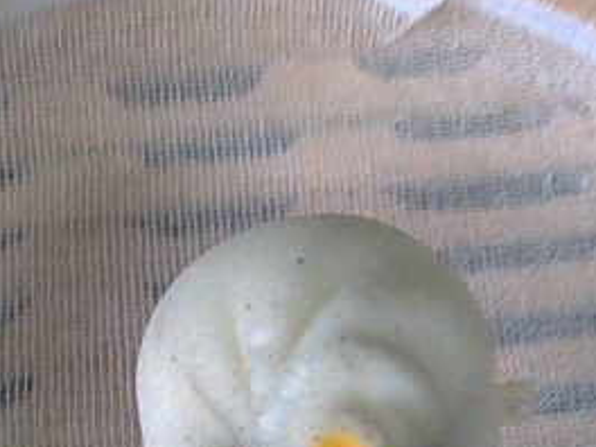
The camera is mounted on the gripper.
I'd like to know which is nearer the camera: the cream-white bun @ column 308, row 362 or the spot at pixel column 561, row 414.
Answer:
The cream-white bun @ column 308, row 362
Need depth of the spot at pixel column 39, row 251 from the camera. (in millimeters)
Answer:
159 millimeters
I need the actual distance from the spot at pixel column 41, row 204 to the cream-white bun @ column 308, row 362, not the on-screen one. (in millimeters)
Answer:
93 millimeters
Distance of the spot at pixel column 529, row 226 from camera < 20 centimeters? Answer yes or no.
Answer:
Yes
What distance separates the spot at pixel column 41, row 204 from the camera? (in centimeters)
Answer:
16.2 centimeters
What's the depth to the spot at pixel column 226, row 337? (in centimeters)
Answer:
9.1 centimeters
